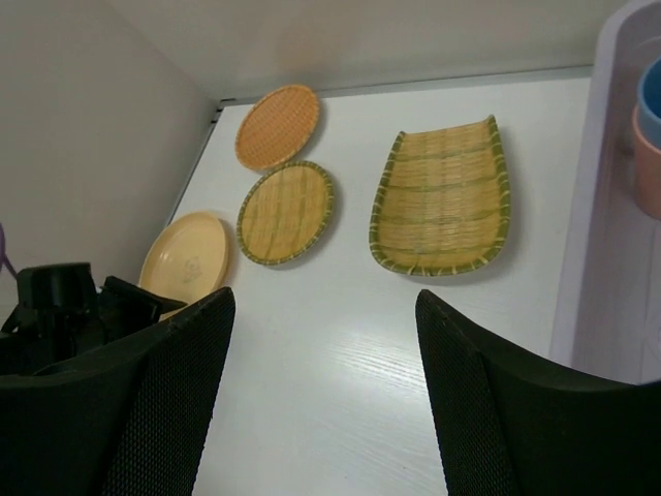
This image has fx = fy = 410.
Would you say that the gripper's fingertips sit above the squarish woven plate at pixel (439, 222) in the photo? No.
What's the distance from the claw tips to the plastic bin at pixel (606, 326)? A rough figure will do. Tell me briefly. Roughly 348 millimeters.
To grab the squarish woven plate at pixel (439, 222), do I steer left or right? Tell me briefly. Easy: right.
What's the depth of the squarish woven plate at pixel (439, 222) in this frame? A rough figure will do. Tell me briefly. Its depth is about 503 millimeters.
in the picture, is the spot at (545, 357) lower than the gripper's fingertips Yes.
